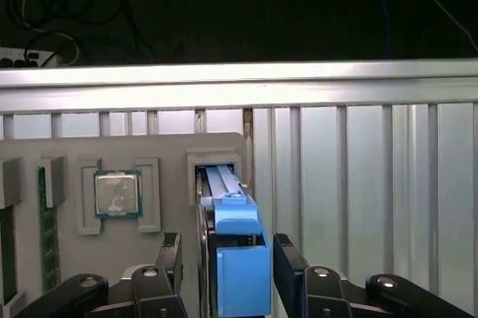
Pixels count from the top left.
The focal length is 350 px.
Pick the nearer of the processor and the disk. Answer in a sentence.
I'd say the disk.
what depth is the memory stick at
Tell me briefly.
Depth: 25.4 centimeters.
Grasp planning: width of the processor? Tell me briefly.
Around 3.5 centimeters across.
